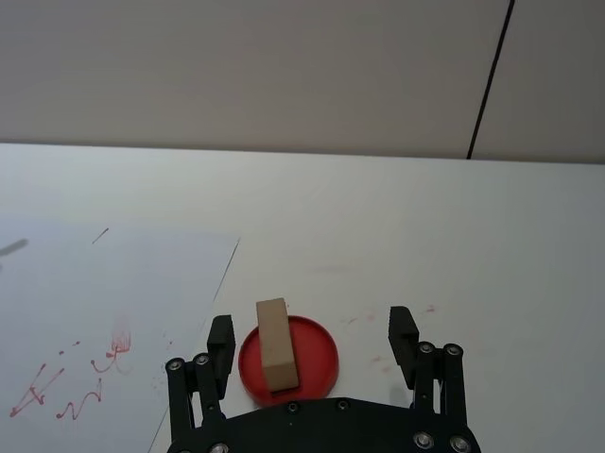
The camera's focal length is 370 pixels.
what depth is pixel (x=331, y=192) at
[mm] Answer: It's roughly 391 mm from the lens.
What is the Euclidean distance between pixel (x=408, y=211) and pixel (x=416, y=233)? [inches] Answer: About 1.3 in apart.
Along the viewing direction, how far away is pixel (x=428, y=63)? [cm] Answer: 36.3 cm, roughly.
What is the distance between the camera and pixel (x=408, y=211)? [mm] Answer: I'd estimate 366 mm.
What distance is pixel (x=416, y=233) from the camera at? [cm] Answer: Maybe 34.0 cm.
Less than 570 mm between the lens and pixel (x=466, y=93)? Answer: yes
